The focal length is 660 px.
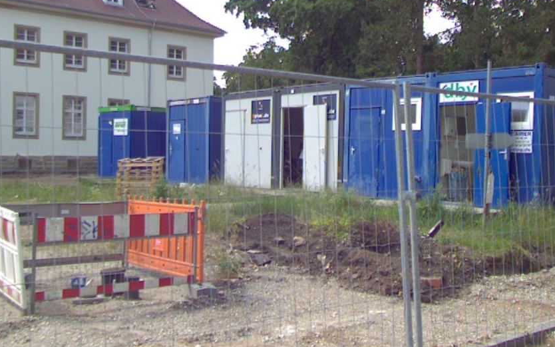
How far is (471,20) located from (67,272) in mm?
29694

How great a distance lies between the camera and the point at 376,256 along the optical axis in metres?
9.15

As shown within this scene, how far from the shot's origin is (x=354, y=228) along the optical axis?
10649 millimetres

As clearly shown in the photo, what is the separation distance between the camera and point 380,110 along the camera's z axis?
50.3ft

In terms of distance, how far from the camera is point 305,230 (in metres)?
11.2

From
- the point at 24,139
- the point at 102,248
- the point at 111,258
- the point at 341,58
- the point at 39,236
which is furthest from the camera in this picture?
the point at 341,58

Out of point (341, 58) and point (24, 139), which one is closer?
point (24, 139)

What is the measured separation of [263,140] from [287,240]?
7.75m

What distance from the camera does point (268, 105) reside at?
59.9 feet

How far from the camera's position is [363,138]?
51.5 feet

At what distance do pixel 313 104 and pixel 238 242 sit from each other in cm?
712

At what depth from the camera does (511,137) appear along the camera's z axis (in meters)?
10.7

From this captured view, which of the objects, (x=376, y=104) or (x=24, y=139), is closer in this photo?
(x=376, y=104)

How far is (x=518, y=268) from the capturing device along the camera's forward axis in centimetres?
975

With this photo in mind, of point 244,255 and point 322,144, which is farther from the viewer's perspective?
point 322,144

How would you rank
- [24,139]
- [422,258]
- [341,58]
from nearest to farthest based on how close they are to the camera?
[422,258] < [24,139] < [341,58]

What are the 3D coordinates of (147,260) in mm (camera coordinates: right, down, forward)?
(-1832, 1178, 9201)

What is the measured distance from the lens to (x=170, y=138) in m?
22.1

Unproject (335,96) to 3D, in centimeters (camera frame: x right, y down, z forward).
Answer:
(141, -183, 1646)

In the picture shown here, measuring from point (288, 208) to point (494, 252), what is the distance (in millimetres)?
4130

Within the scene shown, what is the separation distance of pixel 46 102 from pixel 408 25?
70.6 feet

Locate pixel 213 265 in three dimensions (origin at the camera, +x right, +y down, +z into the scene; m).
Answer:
(-0.98, 1.34, 9.98)

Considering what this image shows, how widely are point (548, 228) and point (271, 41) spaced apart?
58915 mm
